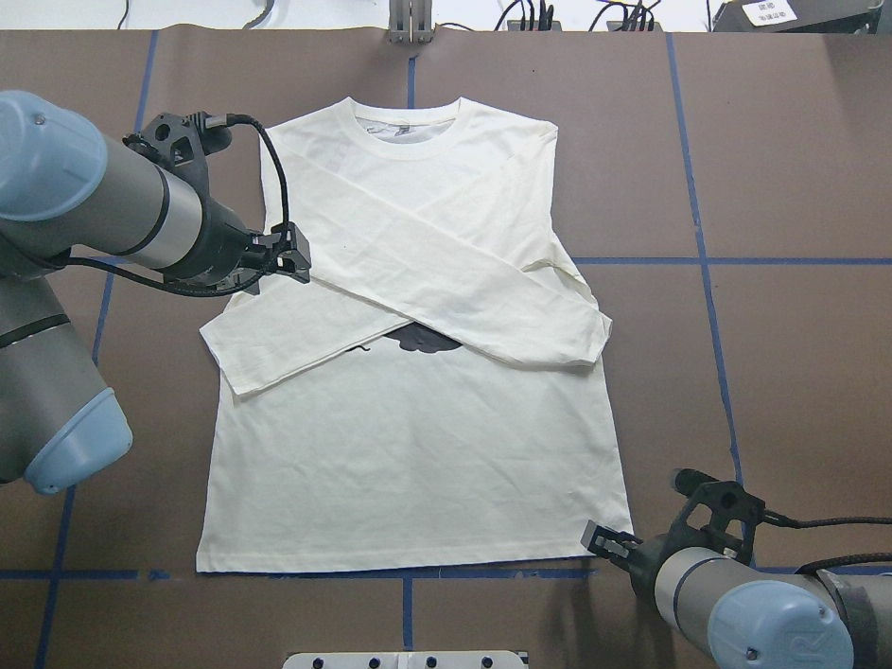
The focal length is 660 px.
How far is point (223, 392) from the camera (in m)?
0.83
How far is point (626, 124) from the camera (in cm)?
98.2
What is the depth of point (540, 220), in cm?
90.4
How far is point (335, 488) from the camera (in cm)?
78.9
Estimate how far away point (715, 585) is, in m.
0.48
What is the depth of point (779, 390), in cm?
83.7
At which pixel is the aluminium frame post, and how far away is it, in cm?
(411, 22), 99.1 cm
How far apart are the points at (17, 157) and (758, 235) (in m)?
0.88
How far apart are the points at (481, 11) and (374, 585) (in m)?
0.99
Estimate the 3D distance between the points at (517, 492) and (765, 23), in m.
0.88
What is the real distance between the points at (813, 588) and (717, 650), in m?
0.08
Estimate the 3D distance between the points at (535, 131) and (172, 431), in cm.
64.8
